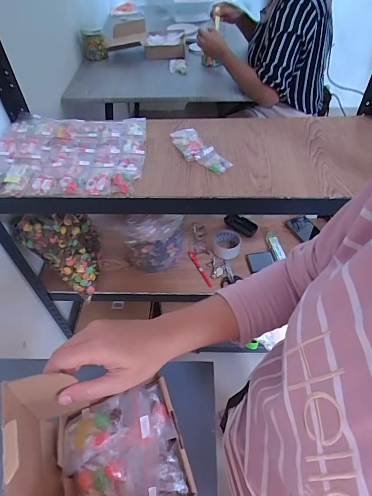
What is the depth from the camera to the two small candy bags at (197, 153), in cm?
76.7
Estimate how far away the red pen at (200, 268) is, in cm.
101.2
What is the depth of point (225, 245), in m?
1.04
